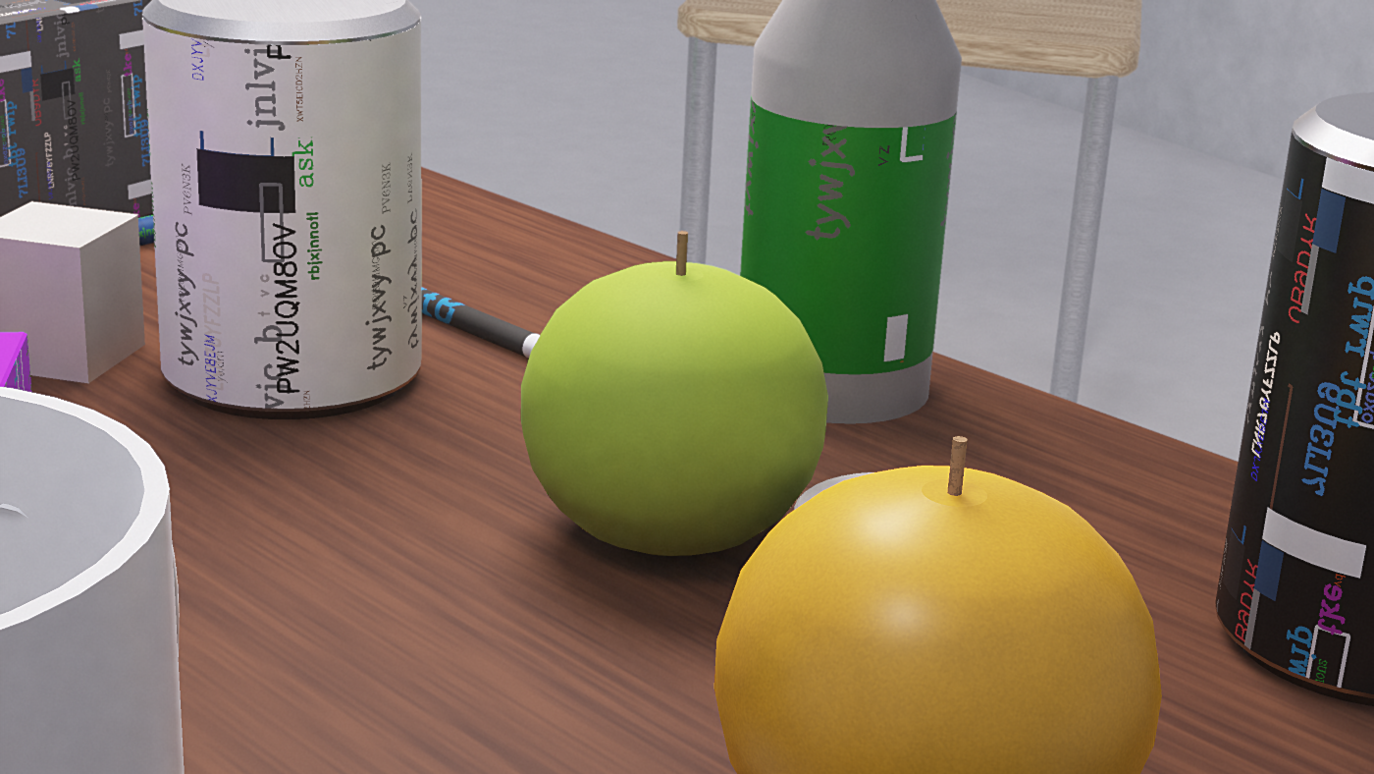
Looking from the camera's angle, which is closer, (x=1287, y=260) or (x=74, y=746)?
(x=74, y=746)

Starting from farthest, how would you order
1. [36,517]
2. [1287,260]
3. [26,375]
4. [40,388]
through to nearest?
[40,388], [26,375], [1287,260], [36,517]

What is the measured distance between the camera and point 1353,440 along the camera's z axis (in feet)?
1.362

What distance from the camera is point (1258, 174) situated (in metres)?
3.236

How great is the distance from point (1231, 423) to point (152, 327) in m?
1.787

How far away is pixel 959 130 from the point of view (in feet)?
11.200

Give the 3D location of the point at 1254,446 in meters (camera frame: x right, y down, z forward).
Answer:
(0.124, 0.013, 0.440)

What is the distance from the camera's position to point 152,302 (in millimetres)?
637

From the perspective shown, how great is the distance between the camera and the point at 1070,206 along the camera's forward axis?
300.8 centimetres

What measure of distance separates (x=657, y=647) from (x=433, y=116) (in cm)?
295.9

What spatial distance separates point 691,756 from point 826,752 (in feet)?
0.252

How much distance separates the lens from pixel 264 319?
539 mm

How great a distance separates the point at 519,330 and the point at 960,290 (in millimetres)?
2055

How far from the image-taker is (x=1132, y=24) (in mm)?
1946

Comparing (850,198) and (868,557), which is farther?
(850,198)

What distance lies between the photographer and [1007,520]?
34.4cm

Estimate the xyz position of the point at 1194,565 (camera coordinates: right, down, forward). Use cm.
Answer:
(12.5, 4.4, 49.6)
